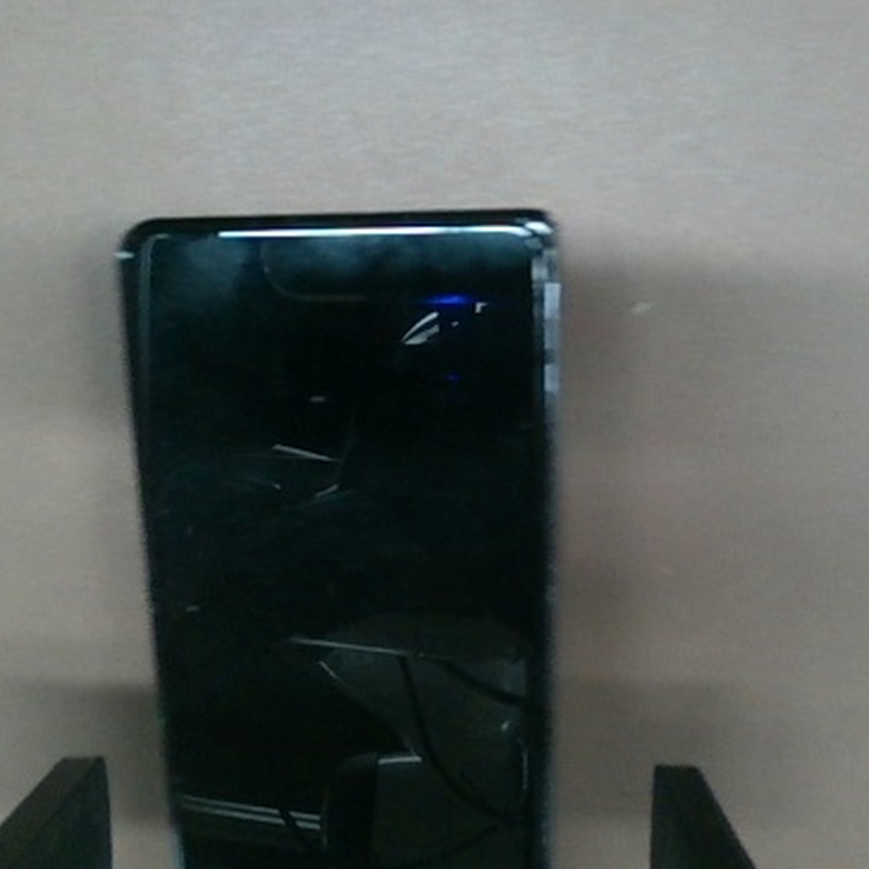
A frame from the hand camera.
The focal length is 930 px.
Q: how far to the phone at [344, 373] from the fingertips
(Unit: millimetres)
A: Around 74 millimetres to the phone at [344, 373].
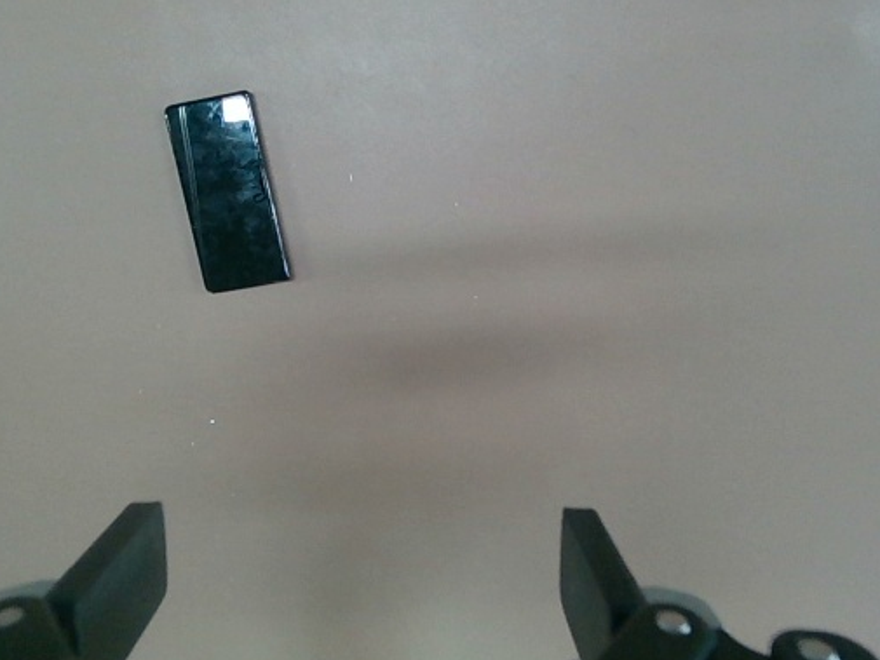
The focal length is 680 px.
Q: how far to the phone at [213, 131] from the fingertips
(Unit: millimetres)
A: Around 450 millimetres to the phone at [213, 131].
